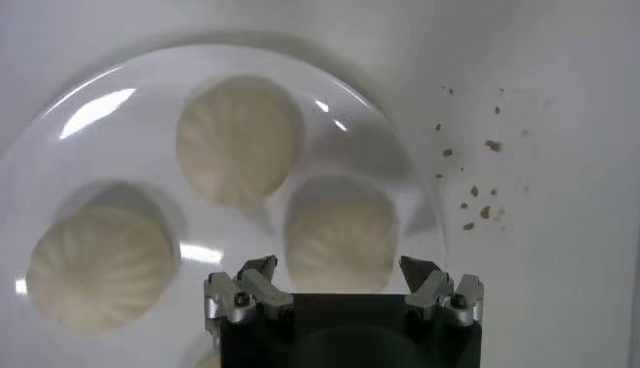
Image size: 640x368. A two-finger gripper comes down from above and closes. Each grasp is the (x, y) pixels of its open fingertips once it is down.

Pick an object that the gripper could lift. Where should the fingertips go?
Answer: [[55, 215], [159, 306]]

